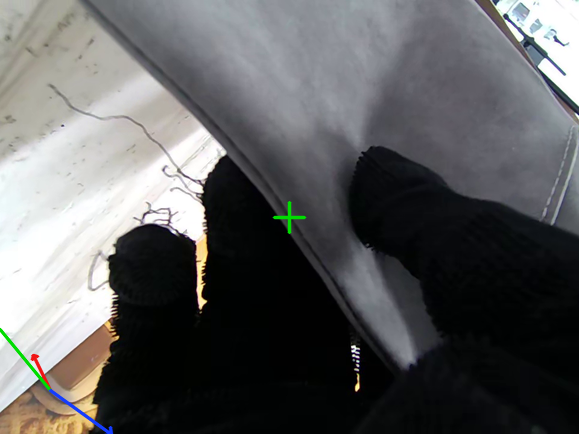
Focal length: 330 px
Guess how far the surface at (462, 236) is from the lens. About 6.4 centimeters.
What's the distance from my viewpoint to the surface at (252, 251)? Approximately 8.8 centimeters.
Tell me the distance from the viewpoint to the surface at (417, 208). 7.8 centimeters, roughly.
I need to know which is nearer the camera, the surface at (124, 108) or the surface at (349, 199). The surface at (349, 199) sits closer.
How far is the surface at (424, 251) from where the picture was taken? 7.0 centimeters from the camera.
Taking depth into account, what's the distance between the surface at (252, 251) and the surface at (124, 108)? roughly 13.2 centimeters
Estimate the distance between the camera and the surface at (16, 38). Somewhere near 11.0 centimeters.
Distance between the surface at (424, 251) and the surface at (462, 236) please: Close to 0.9 centimeters.
